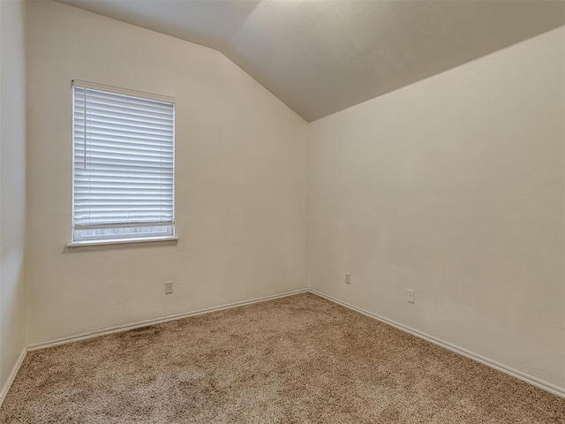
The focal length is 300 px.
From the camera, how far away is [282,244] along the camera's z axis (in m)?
3.70

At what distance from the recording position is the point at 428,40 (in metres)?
2.17

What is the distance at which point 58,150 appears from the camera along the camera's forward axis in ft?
7.85

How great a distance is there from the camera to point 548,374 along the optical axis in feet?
6.08

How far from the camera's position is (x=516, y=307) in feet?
6.54

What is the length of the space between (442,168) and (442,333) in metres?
1.32

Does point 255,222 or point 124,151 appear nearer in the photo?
point 124,151

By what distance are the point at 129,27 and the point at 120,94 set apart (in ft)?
1.96

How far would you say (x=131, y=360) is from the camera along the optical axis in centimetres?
218

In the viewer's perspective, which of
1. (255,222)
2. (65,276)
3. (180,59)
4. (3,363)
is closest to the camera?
(3,363)

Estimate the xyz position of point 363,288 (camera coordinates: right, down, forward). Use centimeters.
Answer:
(84, 79, 312)

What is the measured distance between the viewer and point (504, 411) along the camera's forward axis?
1.66 metres

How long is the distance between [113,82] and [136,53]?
0.35 metres

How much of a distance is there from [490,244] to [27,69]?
3627 mm

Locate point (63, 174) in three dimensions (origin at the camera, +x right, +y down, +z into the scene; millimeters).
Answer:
(-1762, -301, 2418)

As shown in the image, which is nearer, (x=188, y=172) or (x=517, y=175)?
(x=517, y=175)

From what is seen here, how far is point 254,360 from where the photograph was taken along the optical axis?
218 centimetres

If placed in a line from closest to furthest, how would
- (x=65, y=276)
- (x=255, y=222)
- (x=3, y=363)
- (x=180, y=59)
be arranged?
(x=3, y=363) → (x=65, y=276) → (x=180, y=59) → (x=255, y=222)

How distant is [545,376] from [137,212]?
3.29 metres

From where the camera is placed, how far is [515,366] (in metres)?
2.00

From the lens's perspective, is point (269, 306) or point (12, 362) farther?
point (269, 306)

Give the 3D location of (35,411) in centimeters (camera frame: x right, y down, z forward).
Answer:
(-134, 108, 163)

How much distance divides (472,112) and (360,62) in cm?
100
